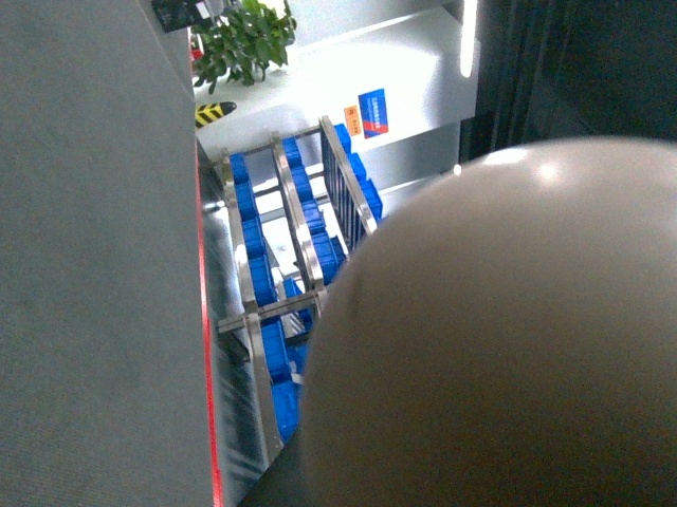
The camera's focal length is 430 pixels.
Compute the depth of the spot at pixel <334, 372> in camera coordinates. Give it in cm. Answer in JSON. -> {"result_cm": 9.4}
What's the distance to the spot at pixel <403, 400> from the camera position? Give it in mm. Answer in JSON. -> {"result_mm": 80}
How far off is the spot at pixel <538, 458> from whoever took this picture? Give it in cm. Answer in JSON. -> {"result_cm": 6.8}
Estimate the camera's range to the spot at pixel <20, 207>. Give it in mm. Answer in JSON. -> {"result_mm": 380}
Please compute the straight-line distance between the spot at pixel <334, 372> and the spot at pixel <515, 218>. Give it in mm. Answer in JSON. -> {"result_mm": 50}
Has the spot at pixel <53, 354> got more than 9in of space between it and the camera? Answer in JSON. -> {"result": true}
